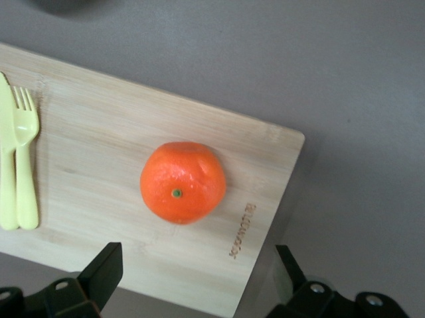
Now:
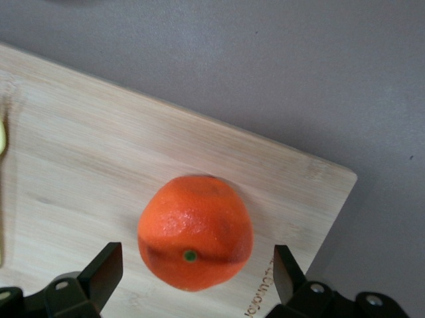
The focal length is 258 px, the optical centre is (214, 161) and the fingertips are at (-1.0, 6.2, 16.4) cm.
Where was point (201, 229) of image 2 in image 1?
[183, 175]
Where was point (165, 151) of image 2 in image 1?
[157, 126]
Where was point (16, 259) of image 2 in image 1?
[50, 219]
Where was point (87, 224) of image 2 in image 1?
[102, 188]
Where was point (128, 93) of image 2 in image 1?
[128, 83]
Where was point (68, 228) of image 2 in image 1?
[88, 191]
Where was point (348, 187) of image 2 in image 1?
[299, 145]
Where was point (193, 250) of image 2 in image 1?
[178, 188]
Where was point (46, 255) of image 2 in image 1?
[72, 215]
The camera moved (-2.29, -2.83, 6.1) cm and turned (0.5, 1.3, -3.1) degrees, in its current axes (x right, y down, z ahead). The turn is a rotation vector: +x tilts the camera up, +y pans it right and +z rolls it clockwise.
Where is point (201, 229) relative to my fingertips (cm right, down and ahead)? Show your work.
In image 1: (183, 175)
Lens distortion: small
Without the rotation = (183, 175) rotated by (-0.5, -1.3, 3.1) degrees = (176, 175)
Shift in y = 175 − 229 = -54 px
Pixels from centre = 175 − 161 = 14 px
Depth = (focal length × move down − pixels from centre × move ahead) / shift = (258 × (-2.83) − 14 × 6.1) / (-54) = (-730.14 − 85.4) / (-54) = -815.54 / (-54) = 15.1 cm
Right of the camera = (x − centre x) × depth / focal length = (201 − 214) × 15.1 / 258 = -0.8 cm
Down from the camera = (y − centre y) × depth / focal length = (229 − 161) × 15.1 / 258 = 4.0 cm
From the fingertips = (right, down, depth) − fingertips = (-0.8, 4.0, 15.1) − (-1.0, 6.2, 16.4) = (0.2, -2.2, -1.3) cm
Between the fingers? no
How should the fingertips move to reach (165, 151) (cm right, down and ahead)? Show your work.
In image 1: (157, 126)
Lens distortion: small
Without the rotation = (157, 126) rotated by (-0.5, -1.3, 3.1) degrees = (153, 125)
Shift in y = 125 − 151 = -26 px
Pixels from centre = 125 − 161 = -36 px
Depth = (focal length × move down − pixels from centre × move ahead) / shift = (258 × (-2.83) − (-36) × 6.1) / (-26) = (-730.14 − (-219.6)) / (-26) = -510.54 / (-26) = 19.6 cm
Right of the camera = (x − centre x) × depth / focal length = (165 − 214) × 19.6 / 258 = -3.7 cm
Down from the camera = (y − centre y) × depth / focal length = (151 − 161) × 19.6 / 258 = -0.8 cm
From the fingertips = (right, down, depth) − fingertips = (-3.7, -0.8, 19.6) − (-1.0, 6.2, 16.4) = (-2.7, -7.0, 3.2) cm
Between the fingers? no
